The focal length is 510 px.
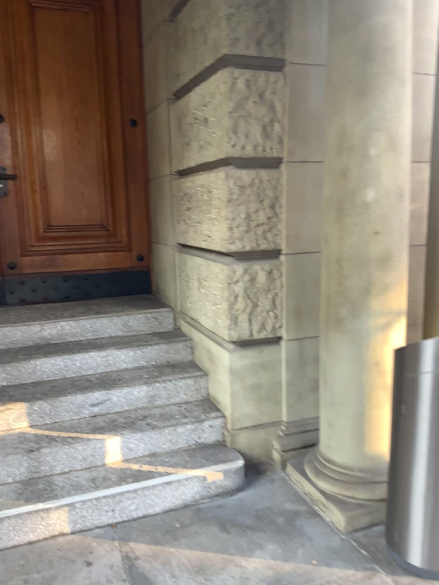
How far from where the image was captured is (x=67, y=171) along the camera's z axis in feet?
13.2

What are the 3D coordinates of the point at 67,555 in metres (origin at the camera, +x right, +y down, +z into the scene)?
(-0.68, 1.17, 2.31)

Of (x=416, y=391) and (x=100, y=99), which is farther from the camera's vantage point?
(x=100, y=99)

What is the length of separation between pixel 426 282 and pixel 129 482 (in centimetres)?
214

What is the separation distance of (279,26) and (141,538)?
268cm

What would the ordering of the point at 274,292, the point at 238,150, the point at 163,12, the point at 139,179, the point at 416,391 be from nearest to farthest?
the point at 416,391, the point at 238,150, the point at 274,292, the point at 163,12, the point at 139,179

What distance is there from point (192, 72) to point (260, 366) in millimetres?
1815

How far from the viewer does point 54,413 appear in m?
2.96

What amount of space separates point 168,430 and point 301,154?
5.71ft

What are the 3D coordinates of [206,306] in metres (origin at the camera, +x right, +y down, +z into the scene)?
(-0.08, 0.09, 3.19)

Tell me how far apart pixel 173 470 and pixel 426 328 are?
5.91 feet

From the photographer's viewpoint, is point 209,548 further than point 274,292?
No

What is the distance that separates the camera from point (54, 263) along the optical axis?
13.4ft

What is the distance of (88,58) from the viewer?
395 cm

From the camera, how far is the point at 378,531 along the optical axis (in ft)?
7.82

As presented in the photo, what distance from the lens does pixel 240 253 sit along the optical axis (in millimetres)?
2850

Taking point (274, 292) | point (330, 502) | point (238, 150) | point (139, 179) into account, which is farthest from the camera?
point (139, 179)

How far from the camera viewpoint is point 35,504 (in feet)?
8.14

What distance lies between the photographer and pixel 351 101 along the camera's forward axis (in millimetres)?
2299

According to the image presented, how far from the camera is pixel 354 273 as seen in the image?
242cm

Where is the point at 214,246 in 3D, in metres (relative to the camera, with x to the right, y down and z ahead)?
(-0.03, -0.27, 2.99)

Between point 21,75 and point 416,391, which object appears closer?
point 416,391

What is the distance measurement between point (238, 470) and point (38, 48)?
10.9 feet
